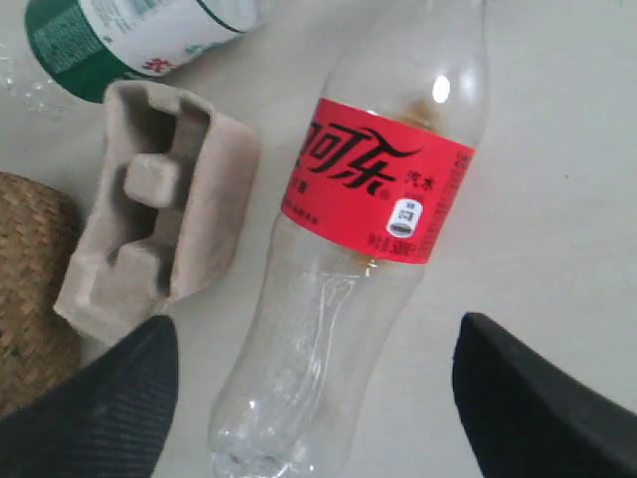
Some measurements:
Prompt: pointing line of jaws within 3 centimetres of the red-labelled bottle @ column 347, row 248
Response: yes

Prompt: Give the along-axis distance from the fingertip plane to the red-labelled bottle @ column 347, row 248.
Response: Around 5.4 centimetres to go.

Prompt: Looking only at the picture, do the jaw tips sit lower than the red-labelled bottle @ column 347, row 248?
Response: Yes.

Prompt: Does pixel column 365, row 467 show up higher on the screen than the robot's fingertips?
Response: No.

